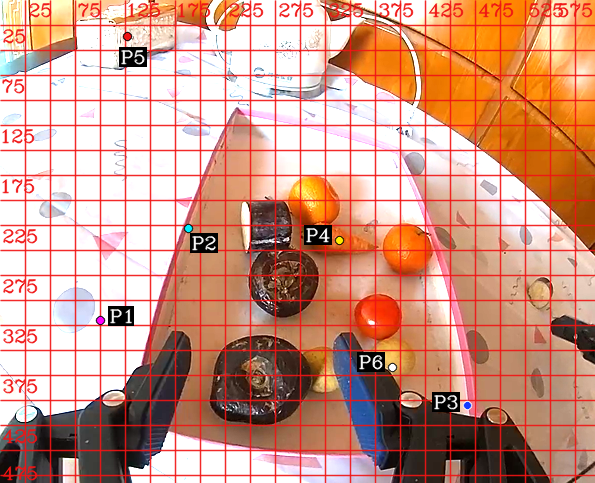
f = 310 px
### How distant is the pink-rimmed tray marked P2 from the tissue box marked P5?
44.1 cm

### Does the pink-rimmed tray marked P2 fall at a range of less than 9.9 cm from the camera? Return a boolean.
false

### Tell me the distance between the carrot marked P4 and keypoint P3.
14.4 cm

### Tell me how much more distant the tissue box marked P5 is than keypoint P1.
22.4 cm

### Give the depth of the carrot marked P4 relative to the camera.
22.3 cm

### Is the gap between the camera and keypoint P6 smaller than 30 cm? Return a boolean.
true

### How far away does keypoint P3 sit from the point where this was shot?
15.2 cm

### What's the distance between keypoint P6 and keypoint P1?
17.4 cm

